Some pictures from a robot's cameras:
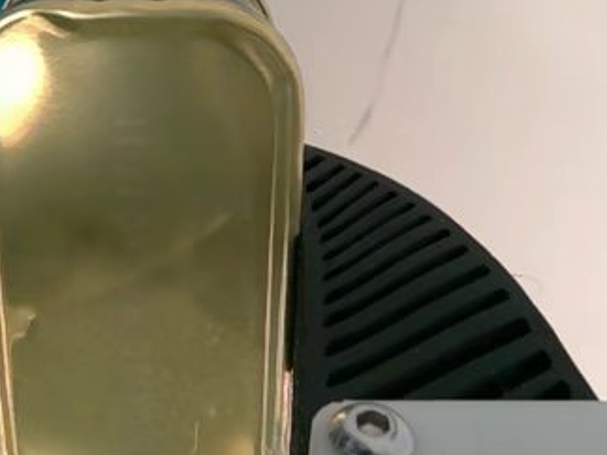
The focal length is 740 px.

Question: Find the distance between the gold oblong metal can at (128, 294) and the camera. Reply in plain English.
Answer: In camera coordinates, the gold oblong metal can at (128, 294) has a depth of 10.7 centimeters.

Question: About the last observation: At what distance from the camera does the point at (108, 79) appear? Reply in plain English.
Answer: The point at (108, 79) sits 9.4 centimeters from the camera.

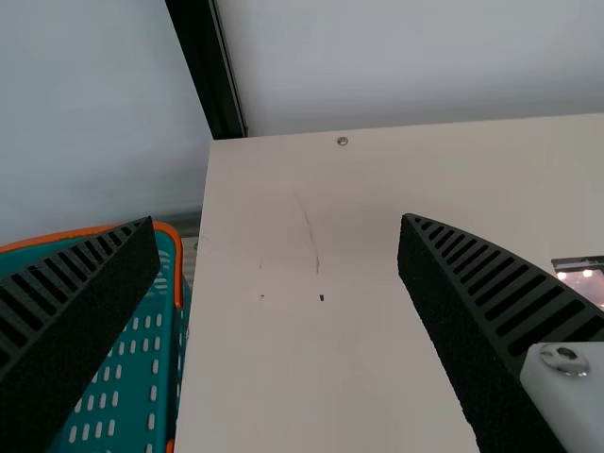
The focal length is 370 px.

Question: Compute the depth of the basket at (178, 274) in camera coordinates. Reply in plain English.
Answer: The camera sees the basket at (178, 274) at a depth of 40.8 centimeters.

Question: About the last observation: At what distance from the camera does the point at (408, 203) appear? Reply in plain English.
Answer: Relative to the camera, the point at (408, 203) sits at a depth of 41.0 centimeters.

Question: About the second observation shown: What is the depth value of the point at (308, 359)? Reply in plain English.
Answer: Relative to the camera, the point at (308, 359) sits at a depth of 32.7 centimeters.

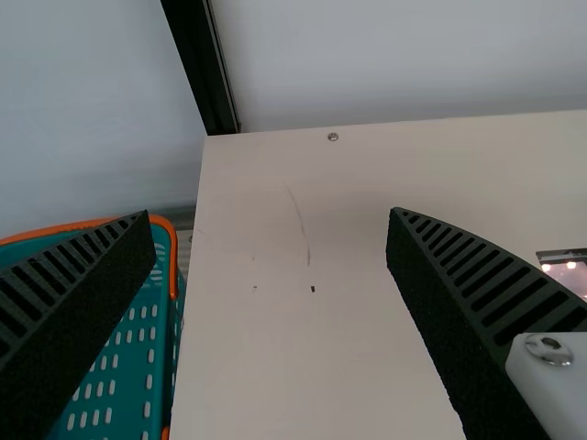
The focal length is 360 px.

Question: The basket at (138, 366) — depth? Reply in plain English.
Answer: The depth of the basket at (138, 366) is 53.9 centimeters.

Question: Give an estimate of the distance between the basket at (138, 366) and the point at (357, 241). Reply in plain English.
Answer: The 3D distance between the basket at (138, 366) and the point at (357, 241) comes to 39.8 centimeters.

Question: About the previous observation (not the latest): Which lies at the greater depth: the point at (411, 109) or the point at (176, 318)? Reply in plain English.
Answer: Depth comparison of the point at (411, 109) and the point at (176, 318): the farther is the point at (411, 109).

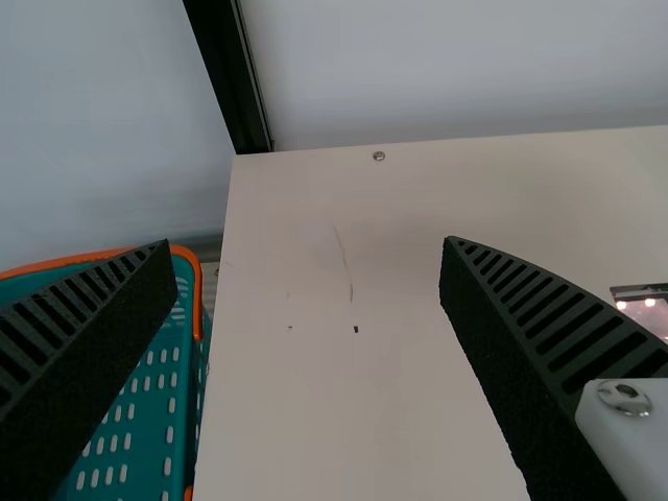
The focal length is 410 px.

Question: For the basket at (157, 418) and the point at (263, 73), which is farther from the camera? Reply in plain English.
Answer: In this photo, of the basket at (157, 418) and the point at (263, 73), the more distant one is the basket at (157, 418).

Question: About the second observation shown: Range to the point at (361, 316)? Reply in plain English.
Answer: The distance from the camera to the point at (361, 316) is 34.5 centimeters.

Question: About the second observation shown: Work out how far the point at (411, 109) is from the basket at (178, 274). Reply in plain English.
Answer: Measured in 3D, the distance from the point at (411, 109) to the basket at (178, 274) is 37.6 centimeters.

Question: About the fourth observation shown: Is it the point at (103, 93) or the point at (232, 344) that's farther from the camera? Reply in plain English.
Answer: Checking the point at (103, 93) against the point at (232, 344), the farther from the camera turns out to be the point at (103, 93).

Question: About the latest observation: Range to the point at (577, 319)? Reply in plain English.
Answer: The point at (577, 319) sits 8.2 centimeters from the camera.

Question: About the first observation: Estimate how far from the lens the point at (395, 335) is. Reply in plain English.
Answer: The point at (395, 335) is at a depth of 9.1 centimeters.

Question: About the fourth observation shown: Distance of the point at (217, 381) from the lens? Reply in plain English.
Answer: The z-distance from the camera to the point at (217, 381) is 33.9 centimeters.

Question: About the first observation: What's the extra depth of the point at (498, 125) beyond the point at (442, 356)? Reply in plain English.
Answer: Subtracting the depth of the point at (442, 356) from that of the point at (498, 125) gives 30.6 centimeters.

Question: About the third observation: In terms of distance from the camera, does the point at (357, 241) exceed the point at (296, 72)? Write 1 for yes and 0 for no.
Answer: 0

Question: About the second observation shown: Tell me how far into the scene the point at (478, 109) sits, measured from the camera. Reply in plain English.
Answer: From the lens, the point at (478, 109) is about 52.0 centimeters away.

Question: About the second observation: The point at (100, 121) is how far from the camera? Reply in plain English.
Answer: Judging by eye, the point at (100, 121) is 49.8 centimeters from the camera.

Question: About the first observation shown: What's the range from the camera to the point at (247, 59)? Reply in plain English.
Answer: The estimated depth of the point at (247, 59) from the camera is 9.6 centimeters.

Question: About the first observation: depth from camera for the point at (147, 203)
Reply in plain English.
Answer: Looking through the camera, the point at (147, 203) is about 10.2 centimeters away.

